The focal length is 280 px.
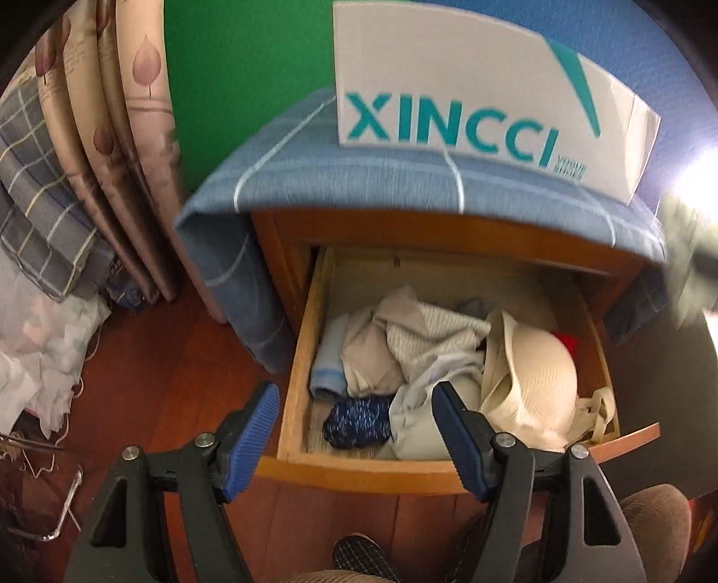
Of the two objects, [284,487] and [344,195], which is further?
[284,487]

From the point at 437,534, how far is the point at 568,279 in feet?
1.63

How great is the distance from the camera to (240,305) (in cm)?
25.5

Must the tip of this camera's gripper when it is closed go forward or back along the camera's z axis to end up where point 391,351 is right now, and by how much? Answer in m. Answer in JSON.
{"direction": "forward", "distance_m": 0.116}

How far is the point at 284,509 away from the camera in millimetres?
411

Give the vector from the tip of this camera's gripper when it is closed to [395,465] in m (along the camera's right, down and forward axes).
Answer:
(0.033, 0.091, 0.063)

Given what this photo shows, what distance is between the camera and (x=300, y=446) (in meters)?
0.23

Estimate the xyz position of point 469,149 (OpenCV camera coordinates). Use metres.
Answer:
(0.084, -0.117, 0.166)

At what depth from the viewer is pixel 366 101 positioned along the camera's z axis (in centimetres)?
14.8

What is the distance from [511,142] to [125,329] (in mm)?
1004

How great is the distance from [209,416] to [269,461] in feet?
1.58

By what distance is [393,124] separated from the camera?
16.0 cm

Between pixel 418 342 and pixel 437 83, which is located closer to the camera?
pixel 437 83

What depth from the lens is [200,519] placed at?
0.04 metres

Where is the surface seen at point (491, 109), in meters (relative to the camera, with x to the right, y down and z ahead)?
(0.095, -0.138, 0.137)

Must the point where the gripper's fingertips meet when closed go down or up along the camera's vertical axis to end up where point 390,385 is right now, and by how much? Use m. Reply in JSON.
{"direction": "down", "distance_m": 0.037}

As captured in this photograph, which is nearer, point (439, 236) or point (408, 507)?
point (439, 236)

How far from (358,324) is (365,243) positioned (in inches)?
3.25

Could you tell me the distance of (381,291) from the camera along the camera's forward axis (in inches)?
14.83

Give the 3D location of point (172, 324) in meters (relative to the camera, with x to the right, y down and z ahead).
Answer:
(-0.521, 0.045, 0.666)

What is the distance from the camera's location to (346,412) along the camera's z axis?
0.23 meters

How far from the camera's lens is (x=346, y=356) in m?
0.26

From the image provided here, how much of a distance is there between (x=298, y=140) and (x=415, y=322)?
18.4 cm

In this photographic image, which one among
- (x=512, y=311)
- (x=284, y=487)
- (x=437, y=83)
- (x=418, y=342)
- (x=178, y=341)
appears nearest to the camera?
(x=437, y=83)

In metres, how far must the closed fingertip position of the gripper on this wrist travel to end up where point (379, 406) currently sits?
0.11

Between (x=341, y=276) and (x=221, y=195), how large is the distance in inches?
10.22

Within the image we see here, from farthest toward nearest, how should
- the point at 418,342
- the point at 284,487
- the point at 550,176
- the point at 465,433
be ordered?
the point at 284,487, the point at 418,342, the point at 550,176, the point at 465,433
